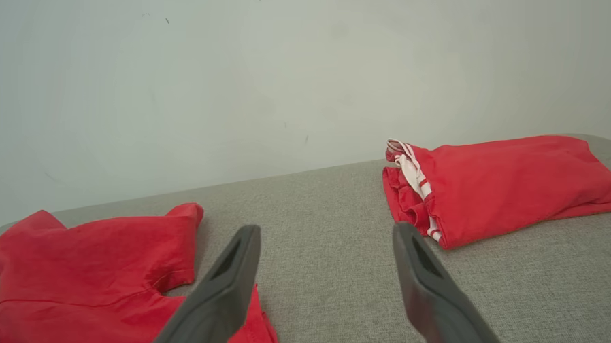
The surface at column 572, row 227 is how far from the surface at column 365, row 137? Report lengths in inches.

15.0

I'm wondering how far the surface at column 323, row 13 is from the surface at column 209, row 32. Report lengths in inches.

7.3

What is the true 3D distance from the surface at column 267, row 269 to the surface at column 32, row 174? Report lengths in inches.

27.4

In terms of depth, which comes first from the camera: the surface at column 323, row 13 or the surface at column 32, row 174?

surface at column 323, row 13

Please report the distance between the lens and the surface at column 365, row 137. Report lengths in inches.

23.7

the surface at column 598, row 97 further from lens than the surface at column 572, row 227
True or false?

True.

